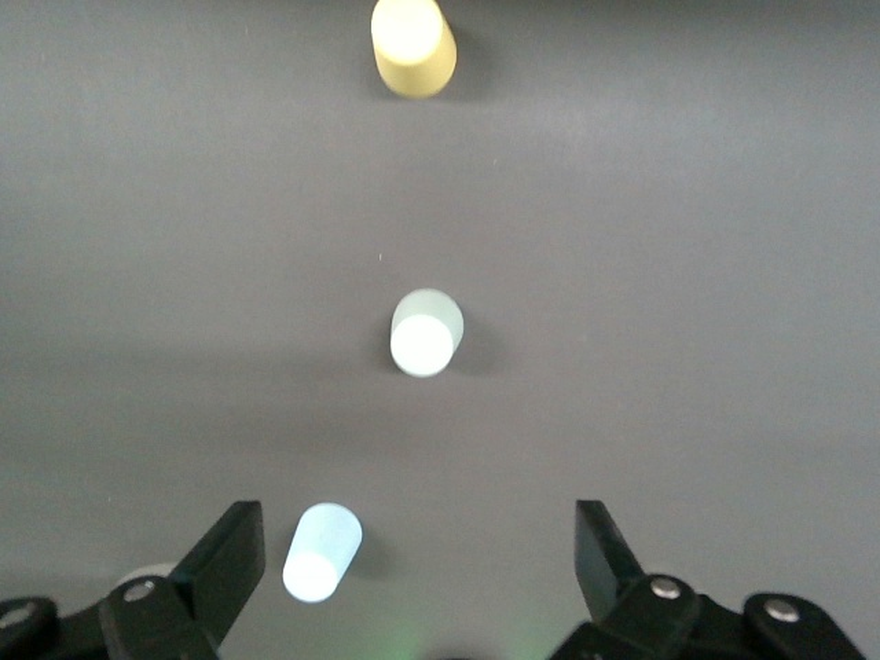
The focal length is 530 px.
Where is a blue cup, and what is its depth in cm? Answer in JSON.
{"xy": [321, 552], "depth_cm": 54.3}
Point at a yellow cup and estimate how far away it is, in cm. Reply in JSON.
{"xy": [411, 46], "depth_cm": 41.8}
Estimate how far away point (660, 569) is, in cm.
61.9
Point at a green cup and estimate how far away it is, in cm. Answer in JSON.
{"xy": [425, 333], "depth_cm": 46.6}
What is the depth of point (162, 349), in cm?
57.8
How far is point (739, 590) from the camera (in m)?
0.621
